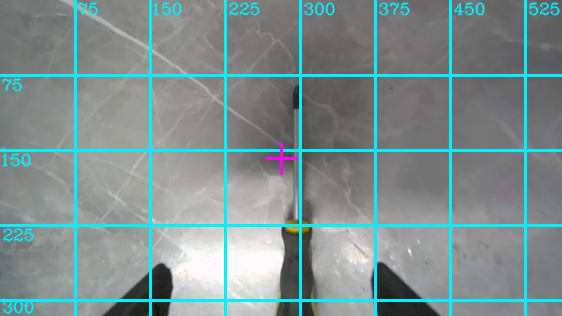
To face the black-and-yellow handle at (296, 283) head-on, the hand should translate 0.7 inches to the right and 1.3 inches down.
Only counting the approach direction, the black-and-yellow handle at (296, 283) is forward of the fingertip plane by 0.7 inches.
